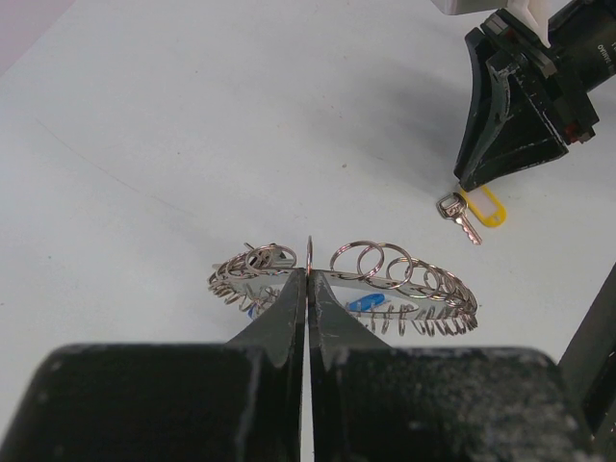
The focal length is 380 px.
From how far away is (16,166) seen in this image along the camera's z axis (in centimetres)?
43.9

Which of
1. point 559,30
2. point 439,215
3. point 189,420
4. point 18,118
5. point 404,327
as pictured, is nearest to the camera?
point 189,420

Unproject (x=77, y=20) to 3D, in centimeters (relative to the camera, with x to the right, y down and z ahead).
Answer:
(-31.1, -28.4, 49.6)

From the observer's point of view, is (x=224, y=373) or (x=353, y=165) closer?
(x=224, y=373)

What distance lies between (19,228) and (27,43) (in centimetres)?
26.2

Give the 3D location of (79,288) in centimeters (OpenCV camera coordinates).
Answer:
(-23.7, 5.5, 38.1)

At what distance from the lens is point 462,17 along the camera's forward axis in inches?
16.15

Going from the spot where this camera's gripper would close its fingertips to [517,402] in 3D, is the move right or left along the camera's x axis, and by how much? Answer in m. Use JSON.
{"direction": "right", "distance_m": 0.019}

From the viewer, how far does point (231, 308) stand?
352 mm

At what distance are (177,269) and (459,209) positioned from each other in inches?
10.90

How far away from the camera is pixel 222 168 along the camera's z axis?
39.7 centimetres

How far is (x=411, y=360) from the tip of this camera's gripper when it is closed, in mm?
116

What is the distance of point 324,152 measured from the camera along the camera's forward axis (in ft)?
1.266

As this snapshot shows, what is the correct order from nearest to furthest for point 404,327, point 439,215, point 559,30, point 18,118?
point 559,30 < point 404,327 < point 439,215 < point 18,118

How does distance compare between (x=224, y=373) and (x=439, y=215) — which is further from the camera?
(x=439, y=215)

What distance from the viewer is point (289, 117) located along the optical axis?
40.4cm

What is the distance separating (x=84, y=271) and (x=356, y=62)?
14.41 inches

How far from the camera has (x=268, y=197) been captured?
380 millimetres

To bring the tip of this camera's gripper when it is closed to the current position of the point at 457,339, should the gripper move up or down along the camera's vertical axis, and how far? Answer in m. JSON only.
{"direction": "down", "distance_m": 0.072}

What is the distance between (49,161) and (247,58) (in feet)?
0.855

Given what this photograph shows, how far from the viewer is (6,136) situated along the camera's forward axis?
1.494 feet

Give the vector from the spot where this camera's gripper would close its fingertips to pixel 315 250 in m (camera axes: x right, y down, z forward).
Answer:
(0.005, -0.002, 0.207)

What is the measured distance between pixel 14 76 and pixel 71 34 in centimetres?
9.1

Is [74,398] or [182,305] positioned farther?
[182,305]

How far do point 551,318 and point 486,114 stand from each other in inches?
6.97

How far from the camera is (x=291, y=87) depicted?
0.416 m

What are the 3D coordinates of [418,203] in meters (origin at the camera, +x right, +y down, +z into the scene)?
(0.101, -0.029, 0.356)
